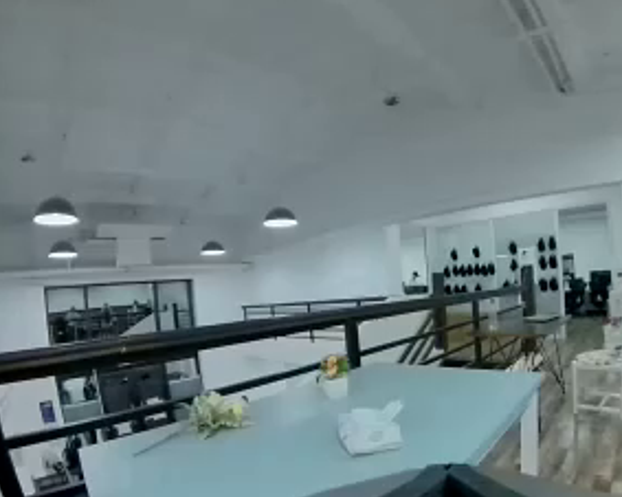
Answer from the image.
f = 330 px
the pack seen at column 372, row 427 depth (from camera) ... 62 centimeters
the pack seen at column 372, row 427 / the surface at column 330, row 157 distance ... 505 centimeters
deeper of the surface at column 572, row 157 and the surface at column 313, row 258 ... The surface at column 313, row 258
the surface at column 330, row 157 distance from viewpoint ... 534 centimeters
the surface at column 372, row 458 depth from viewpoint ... 56 centimeters
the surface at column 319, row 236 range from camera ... 553 centimeters
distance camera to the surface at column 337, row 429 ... 74 centimeters
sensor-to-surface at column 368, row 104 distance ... 408 centimeters
